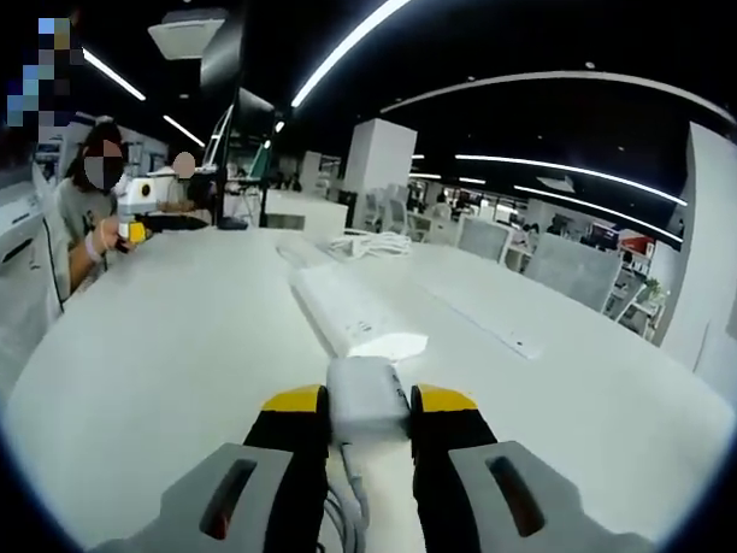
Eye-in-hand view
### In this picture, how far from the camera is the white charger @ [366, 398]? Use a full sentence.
The distance from the camera to the white charger @ [366, 398] is 101 millimetres.

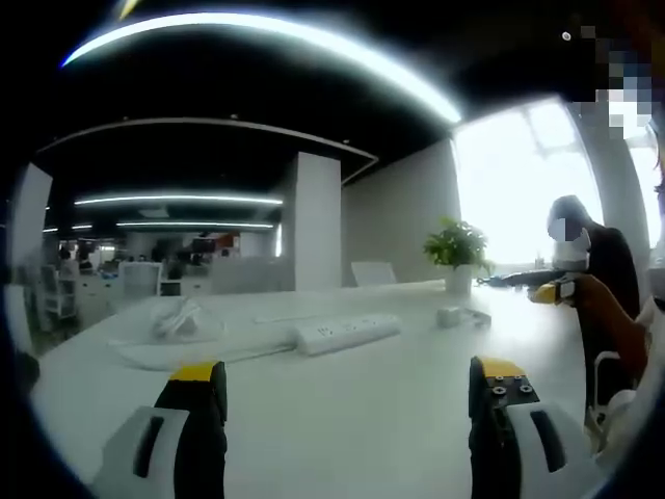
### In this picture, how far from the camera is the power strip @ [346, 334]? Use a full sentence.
The distance from the camera to the power strip @ [346, 334] is 324 millimetres.

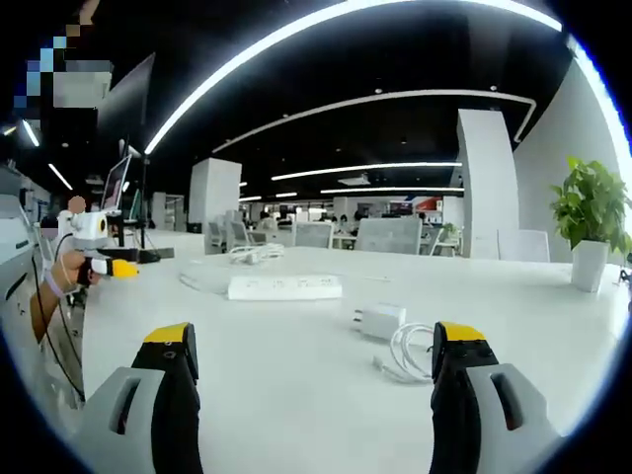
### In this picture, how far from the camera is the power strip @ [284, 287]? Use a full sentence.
The distance from the camera to the power strip @ [284, 287] is 371 millimetres.

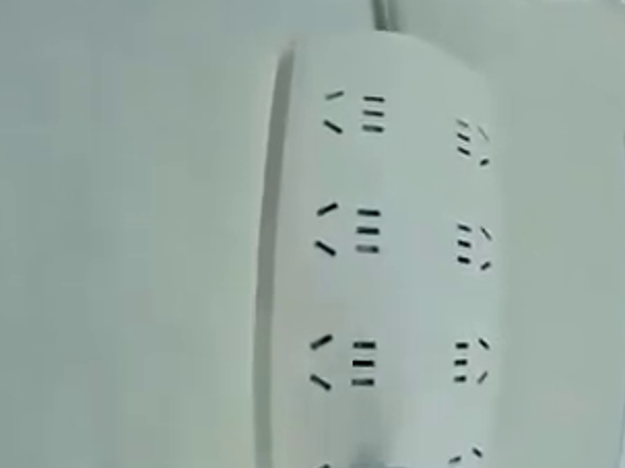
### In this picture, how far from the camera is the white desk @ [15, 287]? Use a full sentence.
The distance from the camera to the white desk @ [15, 287] is 140 millimetres.

